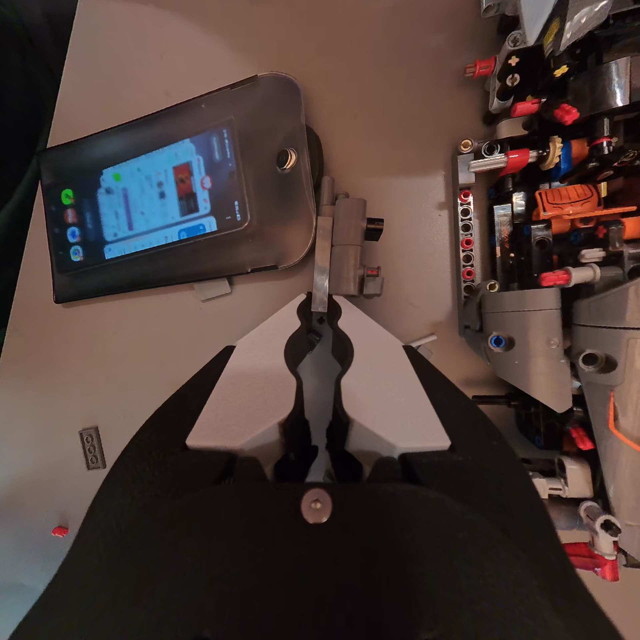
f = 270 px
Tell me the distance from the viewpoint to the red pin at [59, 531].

It's about 21.2 centimetres away.

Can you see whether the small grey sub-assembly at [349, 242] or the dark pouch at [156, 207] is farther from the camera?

The dark pouch sits farther back.

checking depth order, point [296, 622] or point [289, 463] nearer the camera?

Point [296, 622] is closest.

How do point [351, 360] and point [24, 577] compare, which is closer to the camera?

Closer: point [351, 360]

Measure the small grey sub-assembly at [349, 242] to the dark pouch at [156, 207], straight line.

They're about 13.0 centimetres apart.

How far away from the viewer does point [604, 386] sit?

I'd say 9.1 centimetres.

